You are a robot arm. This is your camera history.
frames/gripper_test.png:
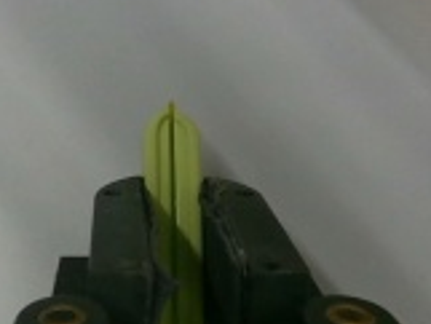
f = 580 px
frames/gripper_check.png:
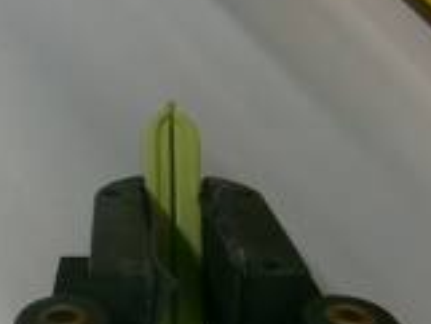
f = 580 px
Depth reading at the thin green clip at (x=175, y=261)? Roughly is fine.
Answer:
The thin green clip at (x=175, y=261) sits about 9 cm away.
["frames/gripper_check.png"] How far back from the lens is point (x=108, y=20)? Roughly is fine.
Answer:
Roughly 17 cm.
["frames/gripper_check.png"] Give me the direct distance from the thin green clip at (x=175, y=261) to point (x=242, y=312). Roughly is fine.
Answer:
Roughly 2 cm in a straight line.
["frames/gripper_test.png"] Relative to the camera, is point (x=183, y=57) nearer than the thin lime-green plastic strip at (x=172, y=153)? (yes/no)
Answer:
No.
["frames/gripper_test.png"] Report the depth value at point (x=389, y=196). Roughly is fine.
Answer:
Depth: 15 cm.
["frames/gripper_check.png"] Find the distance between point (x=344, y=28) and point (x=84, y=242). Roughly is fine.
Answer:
roughly 10 cm
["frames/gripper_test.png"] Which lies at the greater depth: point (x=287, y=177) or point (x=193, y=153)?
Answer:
Point (x=287, y=177) is farther.
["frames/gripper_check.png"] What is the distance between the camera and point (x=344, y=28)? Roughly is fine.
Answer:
Around 19 cm.
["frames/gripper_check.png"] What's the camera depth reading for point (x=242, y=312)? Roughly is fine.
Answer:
Estimated at 7 cm.
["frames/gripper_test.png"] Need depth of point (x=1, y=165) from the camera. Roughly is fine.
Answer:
It's about 13 cm away.
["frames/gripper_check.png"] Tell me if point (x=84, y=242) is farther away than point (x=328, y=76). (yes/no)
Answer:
No.
